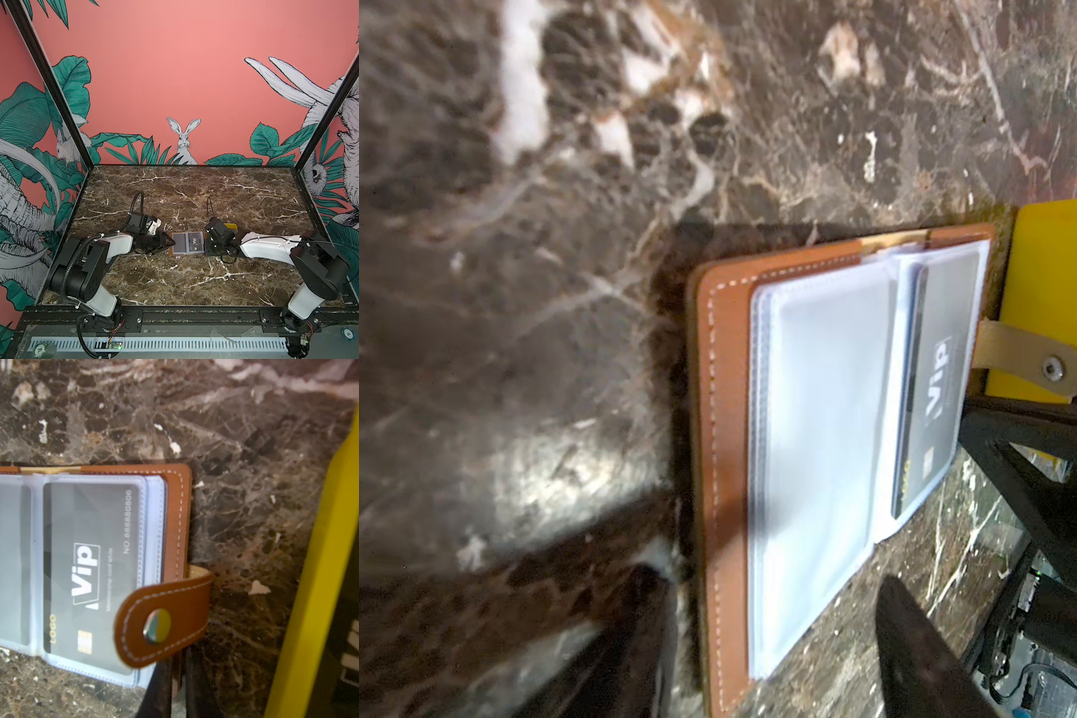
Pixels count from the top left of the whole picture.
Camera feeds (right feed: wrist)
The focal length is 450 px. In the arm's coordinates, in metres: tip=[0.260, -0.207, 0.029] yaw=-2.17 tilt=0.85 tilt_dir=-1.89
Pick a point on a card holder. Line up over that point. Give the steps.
Card holder: pixel (822, 444)
Where the gripper would land: (740, 583)
Error right in the picture: about 0.027 m
Error up in the picture: about 0.022 m
Picture right, in the arm's axes = (cos(yaw), sin(yaw)) = (cos(-2.17), sin(-2.17)) = (-0.564, -0.826)
Picture up, in the arm's axes = (-sin(yaw), cos(yaw)) = (0.826, -0.564)
Move = error right * picture right + error up * picture up = 0.027 * (-0.564, -0.826) + 0.022 * (0.826, -0.564) = (0.003, -0.035) m
Goal = tip + move = (0.260, -0.207) + (0.003, -0.035) = (0.263, -0.242) m
Distance to move = sqrt(0.003^2 + (-0.035)^2) = 0.035 m
Lined up already (within 0.02 m)? 0.035 >= 0.02, so no
